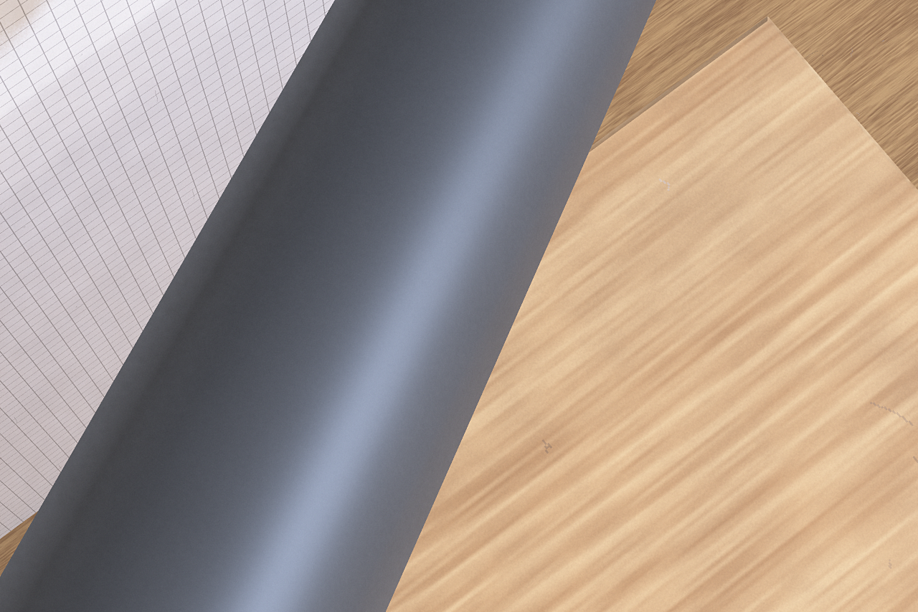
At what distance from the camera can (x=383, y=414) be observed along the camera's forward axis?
320mm

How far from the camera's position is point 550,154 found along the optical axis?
0.363 meters

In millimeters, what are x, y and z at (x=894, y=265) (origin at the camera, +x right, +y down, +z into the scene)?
(157, -15, 794)

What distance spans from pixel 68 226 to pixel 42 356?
0.163 metres

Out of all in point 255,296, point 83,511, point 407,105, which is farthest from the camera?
point 407,105

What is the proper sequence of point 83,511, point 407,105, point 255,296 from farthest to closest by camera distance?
point 407,105 → point 255,296 → point 83,511

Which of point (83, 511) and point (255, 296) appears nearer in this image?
point (83, 511)

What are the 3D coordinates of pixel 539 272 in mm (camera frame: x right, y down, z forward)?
(29, -12, 793)

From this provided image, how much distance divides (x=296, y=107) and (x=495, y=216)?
0.037 meters

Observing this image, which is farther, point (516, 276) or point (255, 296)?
point (516, 276)

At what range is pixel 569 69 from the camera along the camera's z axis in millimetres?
371

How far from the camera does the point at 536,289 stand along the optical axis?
79.2 cm

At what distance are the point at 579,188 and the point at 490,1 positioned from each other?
43.7 cm

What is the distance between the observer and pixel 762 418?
78.0 centimetres

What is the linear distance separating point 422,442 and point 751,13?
4.359 ft

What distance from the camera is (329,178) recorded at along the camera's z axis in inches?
13.32

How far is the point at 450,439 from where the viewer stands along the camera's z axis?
1.107 feet

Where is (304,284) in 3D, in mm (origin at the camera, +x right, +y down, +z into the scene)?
(-23, -3, 325)

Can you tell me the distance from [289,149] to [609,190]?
1.516ft

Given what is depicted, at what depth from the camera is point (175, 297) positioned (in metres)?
0.334

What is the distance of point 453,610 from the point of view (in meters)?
0.762

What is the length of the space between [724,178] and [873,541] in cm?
14.2

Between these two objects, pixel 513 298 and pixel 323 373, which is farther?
pixel 513 298
